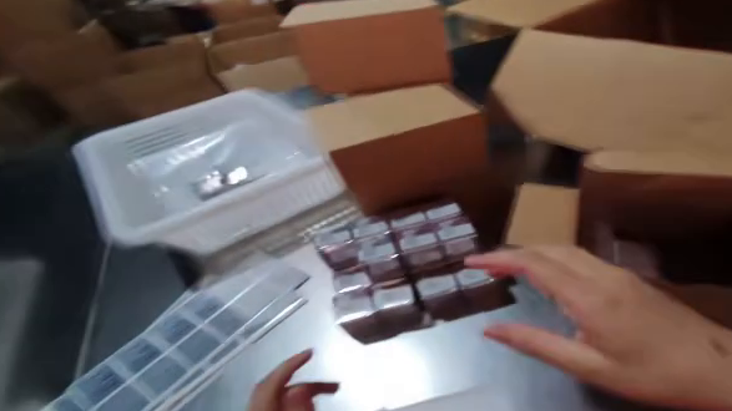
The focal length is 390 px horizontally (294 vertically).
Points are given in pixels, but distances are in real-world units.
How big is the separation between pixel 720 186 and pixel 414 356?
13.97 inches

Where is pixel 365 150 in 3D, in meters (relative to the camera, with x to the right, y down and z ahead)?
(0.002, -0.072, 0.391)

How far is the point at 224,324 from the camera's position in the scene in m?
0.507

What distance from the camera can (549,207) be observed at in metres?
0.368

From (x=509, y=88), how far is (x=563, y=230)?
0.292 m

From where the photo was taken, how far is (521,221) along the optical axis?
1.204 ft

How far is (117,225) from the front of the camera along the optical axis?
0.549m

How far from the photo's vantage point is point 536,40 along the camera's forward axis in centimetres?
48.1

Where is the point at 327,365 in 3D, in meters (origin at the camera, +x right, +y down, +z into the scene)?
(-0.032, 0.209, 0.421)

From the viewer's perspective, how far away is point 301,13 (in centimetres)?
47.3

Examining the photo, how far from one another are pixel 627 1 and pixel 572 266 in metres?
0.766

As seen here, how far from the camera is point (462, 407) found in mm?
287

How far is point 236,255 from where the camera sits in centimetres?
61.3

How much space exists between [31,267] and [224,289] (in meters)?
0.699

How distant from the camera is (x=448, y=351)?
1.292ft

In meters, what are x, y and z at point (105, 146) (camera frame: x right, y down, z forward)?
(-0.448, -0.143, 0.802)
